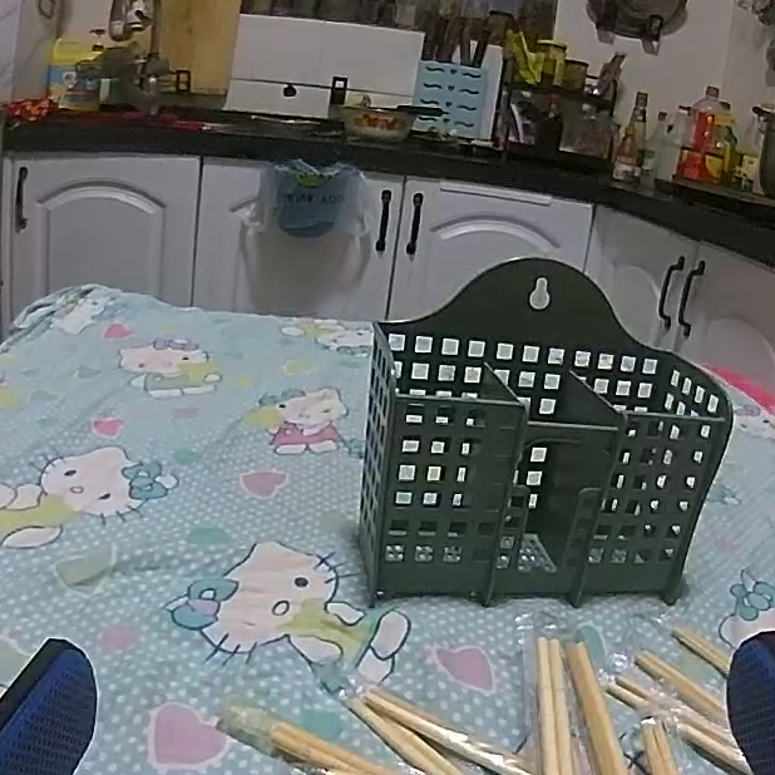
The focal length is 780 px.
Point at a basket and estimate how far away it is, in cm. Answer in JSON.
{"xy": [536, 450], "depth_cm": 36.6}
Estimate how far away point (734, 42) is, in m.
1.894
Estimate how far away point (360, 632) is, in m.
0.345
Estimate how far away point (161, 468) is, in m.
0.468
